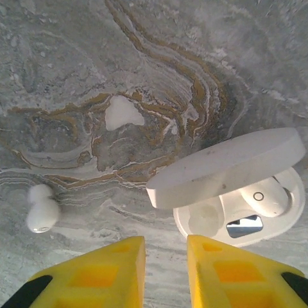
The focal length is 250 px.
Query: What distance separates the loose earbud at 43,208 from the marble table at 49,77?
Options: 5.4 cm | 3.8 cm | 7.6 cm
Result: 7.6 cm
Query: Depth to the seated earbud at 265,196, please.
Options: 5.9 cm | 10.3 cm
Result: 10.3 cm
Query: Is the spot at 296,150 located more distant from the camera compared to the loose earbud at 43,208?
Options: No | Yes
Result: No
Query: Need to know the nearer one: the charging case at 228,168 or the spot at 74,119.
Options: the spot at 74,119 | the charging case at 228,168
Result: the charging case at 228,168
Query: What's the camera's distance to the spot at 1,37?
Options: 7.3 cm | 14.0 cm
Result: 14.0 cm
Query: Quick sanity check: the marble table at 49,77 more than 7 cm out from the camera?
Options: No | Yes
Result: Yes
